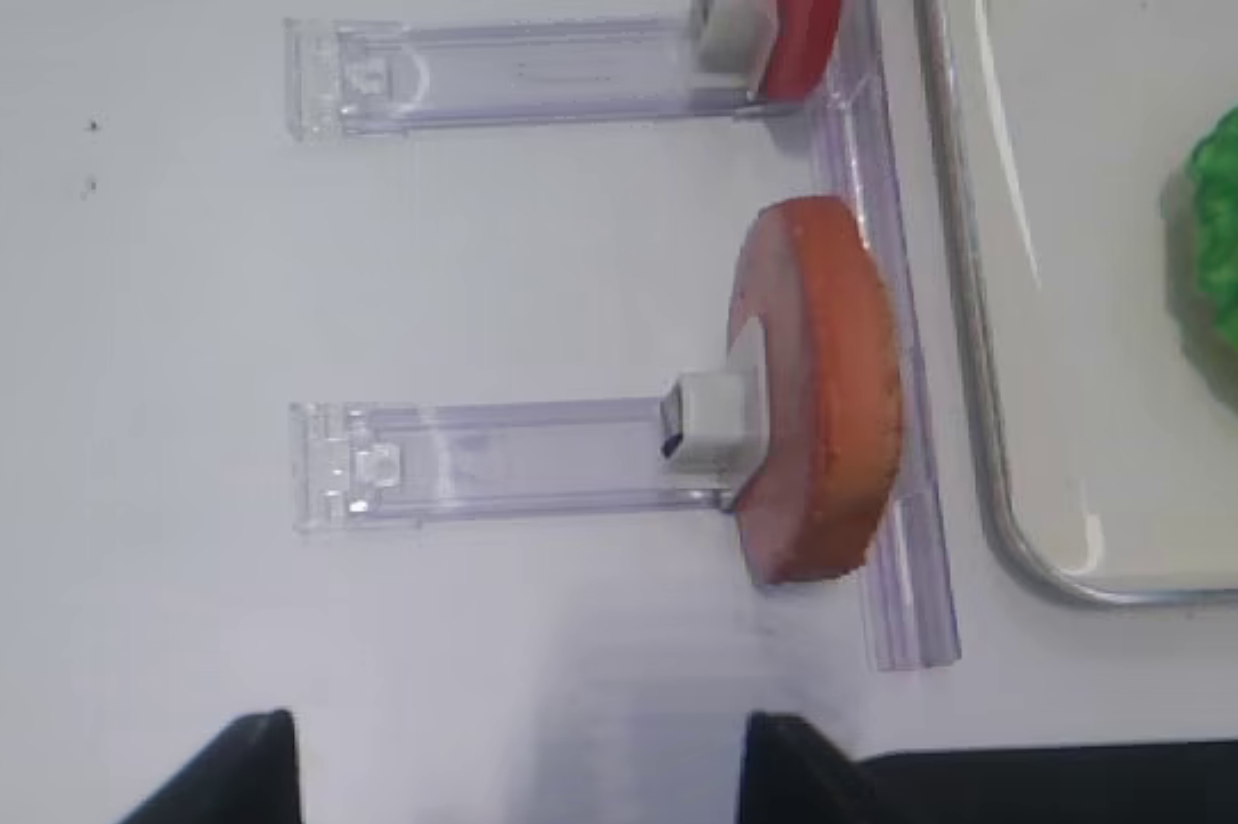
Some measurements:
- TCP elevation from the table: 194 millimeters
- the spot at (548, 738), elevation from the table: 0 millimeters
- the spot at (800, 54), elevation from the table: 44 millimeters
